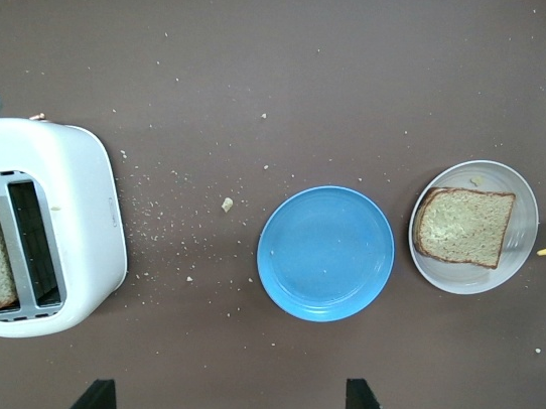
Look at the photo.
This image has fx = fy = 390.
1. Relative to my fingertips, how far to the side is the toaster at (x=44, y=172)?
19.4cm to the left
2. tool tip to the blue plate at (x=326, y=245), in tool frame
11.1cm to the right, 1.9cm up and 40.9cm forward
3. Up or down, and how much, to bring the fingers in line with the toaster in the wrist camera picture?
10.8cm up
